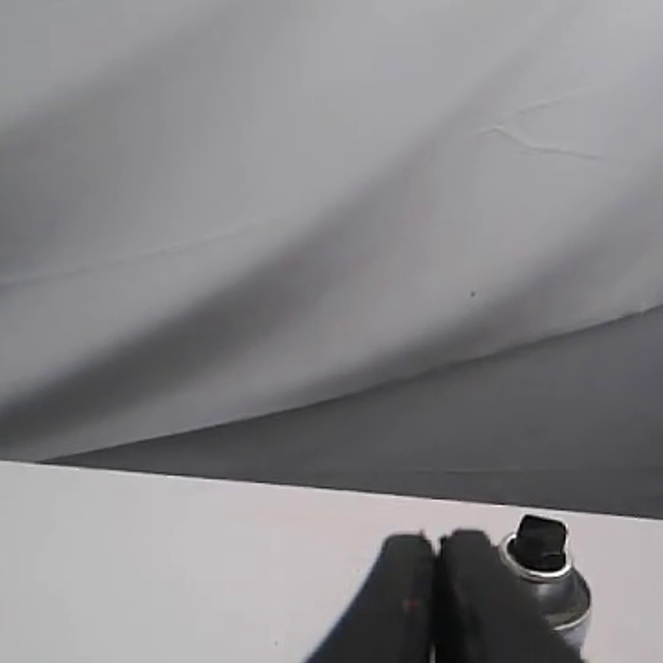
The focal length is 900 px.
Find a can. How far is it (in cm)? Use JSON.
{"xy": [535, 551], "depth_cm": 38.0}
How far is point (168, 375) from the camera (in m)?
0.870
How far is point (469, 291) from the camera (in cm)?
87.5
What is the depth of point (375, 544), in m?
0.621
